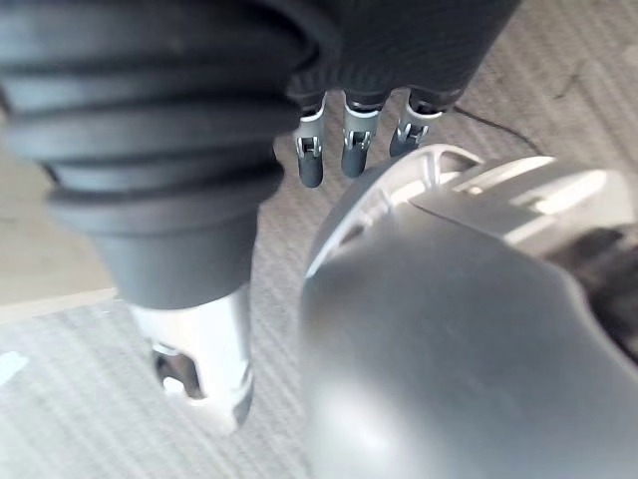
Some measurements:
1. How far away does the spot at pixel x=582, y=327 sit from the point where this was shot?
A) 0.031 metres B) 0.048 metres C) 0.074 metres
C
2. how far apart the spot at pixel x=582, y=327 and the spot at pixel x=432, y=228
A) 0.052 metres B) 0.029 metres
A
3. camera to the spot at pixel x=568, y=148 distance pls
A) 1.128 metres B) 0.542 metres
B
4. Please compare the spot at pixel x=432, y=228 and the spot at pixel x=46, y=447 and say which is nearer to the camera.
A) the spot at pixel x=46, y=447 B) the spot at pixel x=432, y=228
B
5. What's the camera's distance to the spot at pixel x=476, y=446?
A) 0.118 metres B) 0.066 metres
B
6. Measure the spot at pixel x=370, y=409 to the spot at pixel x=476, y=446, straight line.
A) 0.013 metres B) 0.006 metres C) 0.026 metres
C
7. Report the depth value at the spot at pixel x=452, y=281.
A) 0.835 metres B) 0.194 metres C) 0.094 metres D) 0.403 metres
C
